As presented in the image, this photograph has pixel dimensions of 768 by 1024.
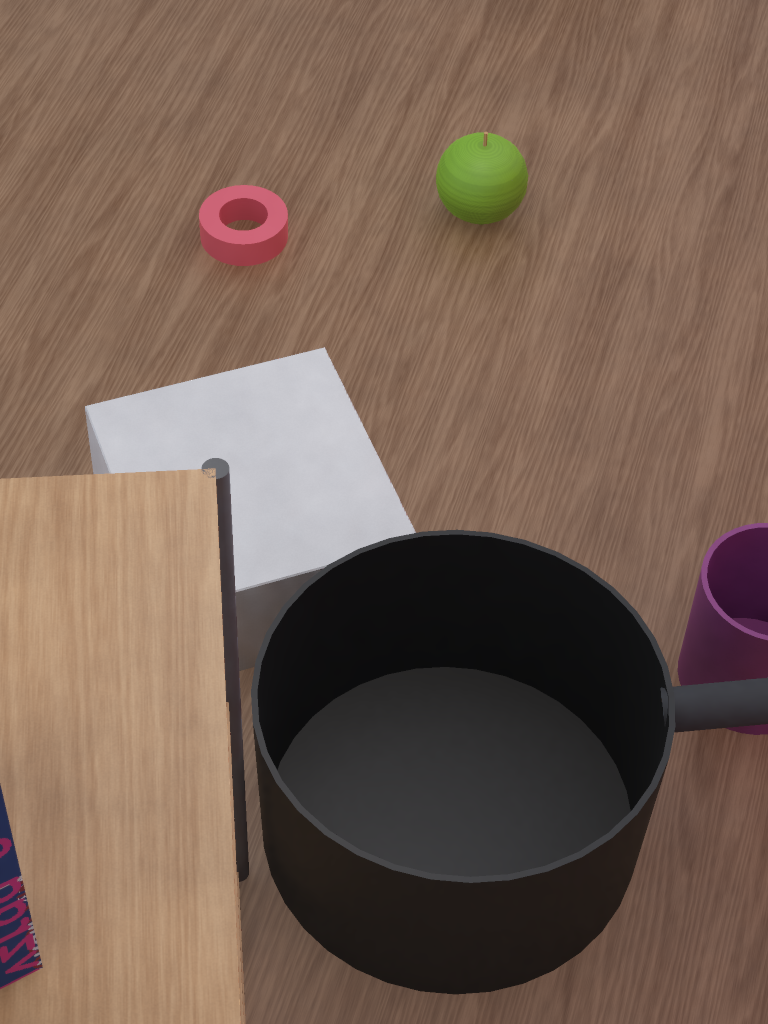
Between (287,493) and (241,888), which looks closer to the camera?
(241,888)

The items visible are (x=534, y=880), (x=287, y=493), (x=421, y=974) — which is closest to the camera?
(x=534, y=880)

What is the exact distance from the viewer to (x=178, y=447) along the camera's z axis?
1.06m

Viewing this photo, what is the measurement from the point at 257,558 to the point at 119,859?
395 millimetres

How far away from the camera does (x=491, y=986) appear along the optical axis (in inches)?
36.76

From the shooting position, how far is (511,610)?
101.1 centimetres

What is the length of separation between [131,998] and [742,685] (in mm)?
405

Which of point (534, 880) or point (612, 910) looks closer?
point (534, 880)

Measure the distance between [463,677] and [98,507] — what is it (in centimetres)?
37.2

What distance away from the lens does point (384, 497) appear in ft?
3.42

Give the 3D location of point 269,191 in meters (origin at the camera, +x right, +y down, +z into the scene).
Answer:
(-0.076, -0.212, 1.280)

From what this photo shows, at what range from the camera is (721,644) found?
997mm

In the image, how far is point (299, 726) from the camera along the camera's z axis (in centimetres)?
102.3

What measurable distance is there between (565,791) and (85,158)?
584 millimetres

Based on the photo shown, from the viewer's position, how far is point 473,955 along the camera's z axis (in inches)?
35.61

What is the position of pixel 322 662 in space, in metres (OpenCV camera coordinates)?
(-0.032, 0.078, 1.006)

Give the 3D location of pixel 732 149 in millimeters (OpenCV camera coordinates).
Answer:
(244, -253, 1352)

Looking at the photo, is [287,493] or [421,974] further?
[287,493]

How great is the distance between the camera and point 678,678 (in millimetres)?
1061

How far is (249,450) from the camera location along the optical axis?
1062 mm

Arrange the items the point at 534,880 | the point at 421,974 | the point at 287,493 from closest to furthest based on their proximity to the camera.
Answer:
the point at 534,880
the point at 421,974
the point at 287,493

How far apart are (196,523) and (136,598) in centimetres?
4.0

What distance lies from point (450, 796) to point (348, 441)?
205 millimetres
